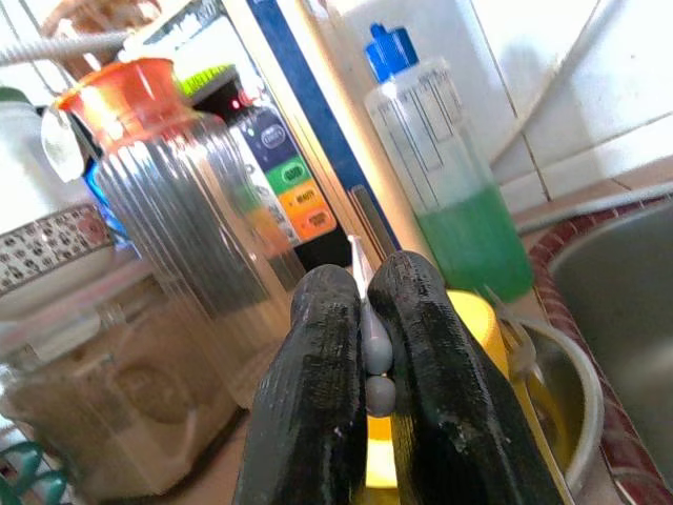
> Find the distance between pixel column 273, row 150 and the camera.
approximately 31.4 centimeters
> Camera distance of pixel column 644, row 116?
approximately 40.4 centimeters
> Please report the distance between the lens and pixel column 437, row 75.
approximately 27.1 centimeters
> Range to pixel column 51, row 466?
approximately 28.5 centimeters
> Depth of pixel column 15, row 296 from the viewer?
approximately 25.4 centimeters
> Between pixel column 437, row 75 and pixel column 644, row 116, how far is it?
approximately 26.7 centimeters
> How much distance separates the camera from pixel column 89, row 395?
approximately 25.4 centimeters
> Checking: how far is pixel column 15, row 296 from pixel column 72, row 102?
approximately 12.3 centimeters
